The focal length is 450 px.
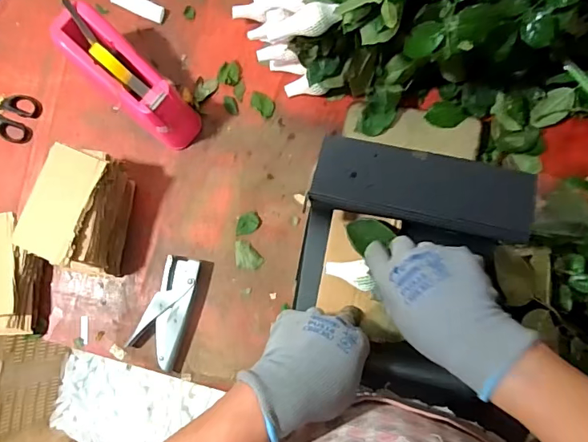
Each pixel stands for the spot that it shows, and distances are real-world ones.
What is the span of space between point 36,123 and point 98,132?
10.1 cm

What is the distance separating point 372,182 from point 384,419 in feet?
0.732

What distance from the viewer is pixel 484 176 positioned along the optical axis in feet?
1.507

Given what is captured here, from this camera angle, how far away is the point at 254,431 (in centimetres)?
33.3

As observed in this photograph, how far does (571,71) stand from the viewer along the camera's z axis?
1.964 feet

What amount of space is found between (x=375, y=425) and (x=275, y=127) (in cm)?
42.3

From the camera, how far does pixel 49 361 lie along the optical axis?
4.244ft

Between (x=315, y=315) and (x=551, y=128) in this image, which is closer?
(x=315, y=315)

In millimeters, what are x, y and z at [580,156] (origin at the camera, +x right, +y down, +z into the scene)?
(363, -79, 621)

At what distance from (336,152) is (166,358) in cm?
34.9

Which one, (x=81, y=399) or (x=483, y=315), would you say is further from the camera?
(x=81, y=399)

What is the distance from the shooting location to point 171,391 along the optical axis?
4.166 ft

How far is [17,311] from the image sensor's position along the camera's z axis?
582 mm

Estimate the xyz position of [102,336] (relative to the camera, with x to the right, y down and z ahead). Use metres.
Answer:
(-0.271, 0.163, 0.609)

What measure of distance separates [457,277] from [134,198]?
455 millimetres

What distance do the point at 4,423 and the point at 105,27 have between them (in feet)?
3.615

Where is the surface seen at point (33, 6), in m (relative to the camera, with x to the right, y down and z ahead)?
(-0.406, -0.331, 0.700)

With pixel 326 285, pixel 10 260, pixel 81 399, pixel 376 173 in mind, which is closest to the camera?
pixel 376 173

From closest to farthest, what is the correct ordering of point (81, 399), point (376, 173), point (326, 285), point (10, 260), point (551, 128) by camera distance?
point (376, 173) → point (326, 285) → point (10, 260) → point (551, 128) → point (81, 399)

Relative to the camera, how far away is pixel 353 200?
1.520 ft

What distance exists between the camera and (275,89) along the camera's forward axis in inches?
25.99

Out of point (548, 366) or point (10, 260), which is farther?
point (10, 260)

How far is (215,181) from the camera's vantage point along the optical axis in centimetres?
64.1
